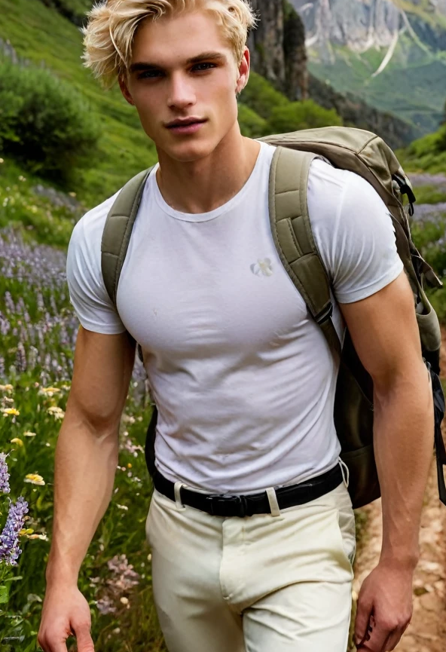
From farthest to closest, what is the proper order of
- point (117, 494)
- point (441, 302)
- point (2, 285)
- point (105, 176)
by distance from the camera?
point (105, 176)
point (441, 302)
point (2, 285)
point (117, 494)

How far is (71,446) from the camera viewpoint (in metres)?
2.49

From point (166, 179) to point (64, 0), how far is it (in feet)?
199

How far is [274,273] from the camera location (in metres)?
2.06

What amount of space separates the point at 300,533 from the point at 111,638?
182 cm

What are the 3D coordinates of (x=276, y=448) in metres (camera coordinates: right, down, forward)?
(0.17, 0.40, 2.23)

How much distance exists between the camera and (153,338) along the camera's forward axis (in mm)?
2203

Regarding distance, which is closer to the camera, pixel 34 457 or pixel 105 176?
pixel 34 457

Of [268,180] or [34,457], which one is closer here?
[268,180]

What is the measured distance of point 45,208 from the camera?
11.2m

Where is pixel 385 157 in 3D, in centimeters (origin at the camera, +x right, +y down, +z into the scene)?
(58, -60, 245)

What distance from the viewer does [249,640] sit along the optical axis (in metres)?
2.21

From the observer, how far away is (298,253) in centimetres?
204

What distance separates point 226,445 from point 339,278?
0.66 metres

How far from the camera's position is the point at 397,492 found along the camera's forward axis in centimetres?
218

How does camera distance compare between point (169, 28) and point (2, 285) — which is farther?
point (2, 285)

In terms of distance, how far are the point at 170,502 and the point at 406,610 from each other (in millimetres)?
864

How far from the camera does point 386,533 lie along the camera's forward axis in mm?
2207

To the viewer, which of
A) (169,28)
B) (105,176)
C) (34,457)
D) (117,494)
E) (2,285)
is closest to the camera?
(169,28)

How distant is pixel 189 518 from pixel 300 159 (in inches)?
49.1

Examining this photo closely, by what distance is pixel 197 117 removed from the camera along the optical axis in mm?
2086

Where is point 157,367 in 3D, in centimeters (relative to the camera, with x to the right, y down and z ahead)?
(-22, 14, 235)

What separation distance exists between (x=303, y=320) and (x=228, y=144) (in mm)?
597
